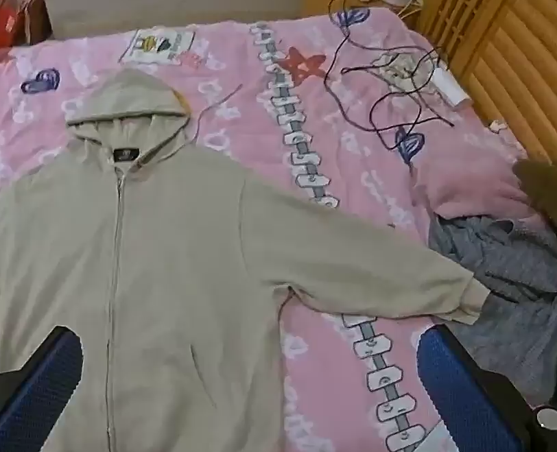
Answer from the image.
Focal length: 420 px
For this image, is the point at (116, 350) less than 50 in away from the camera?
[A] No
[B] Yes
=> B
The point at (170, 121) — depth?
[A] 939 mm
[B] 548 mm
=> A
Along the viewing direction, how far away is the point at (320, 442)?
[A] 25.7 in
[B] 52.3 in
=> A
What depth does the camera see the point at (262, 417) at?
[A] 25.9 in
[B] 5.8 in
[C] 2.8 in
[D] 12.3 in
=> A
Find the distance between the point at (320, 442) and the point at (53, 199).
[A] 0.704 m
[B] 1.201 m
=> A
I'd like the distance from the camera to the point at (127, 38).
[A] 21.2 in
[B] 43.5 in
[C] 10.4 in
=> B
